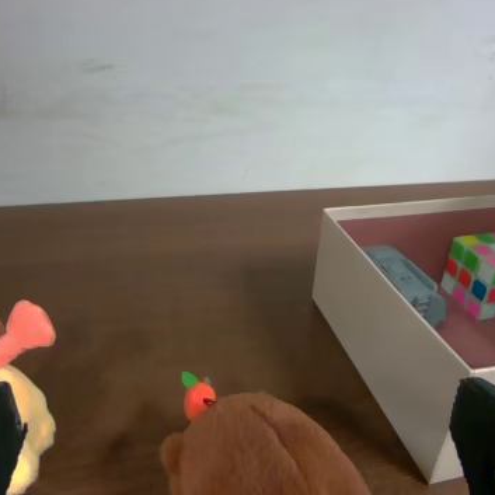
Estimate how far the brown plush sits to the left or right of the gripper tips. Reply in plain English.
6 millimetres right to line up with the brown plush.

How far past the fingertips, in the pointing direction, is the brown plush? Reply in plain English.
Still 60 millimetres.

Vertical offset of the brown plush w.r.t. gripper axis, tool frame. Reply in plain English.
Just 87 millimetres down.

